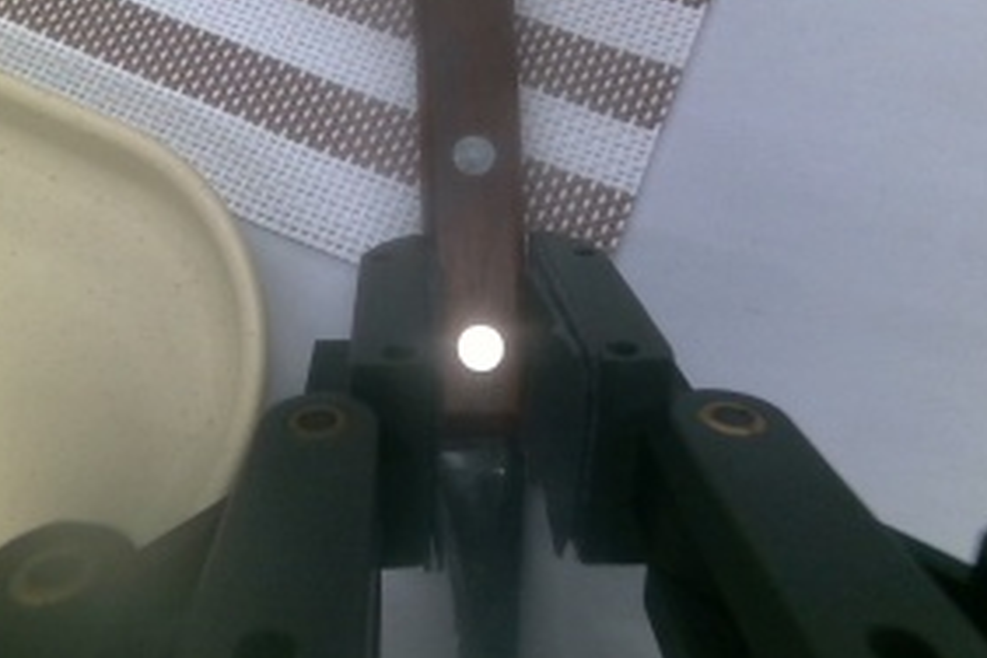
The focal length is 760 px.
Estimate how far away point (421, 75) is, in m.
0.09
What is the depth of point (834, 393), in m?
0.10
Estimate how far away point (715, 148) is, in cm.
11.4
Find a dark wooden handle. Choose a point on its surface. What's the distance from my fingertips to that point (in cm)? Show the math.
Where the fingertips would meet: at (468, 298), depth ~ 11.2 cm
Dark wooden handle: at (467, 1), depth ~ 9.6 cm
Forward = object depth - fingertip depth = 9.6 - 11.2 = -1.6 cm
Right of the fingertips ~ -0.1 cm
Down from the fingertips ~ -3.8 cm
Distance = sqrt(forward**2 + right**2 + down**2) = sqrt((-1.6)**2 + (-0.1)**2 + (-3.8)**2) = 4.1 cm
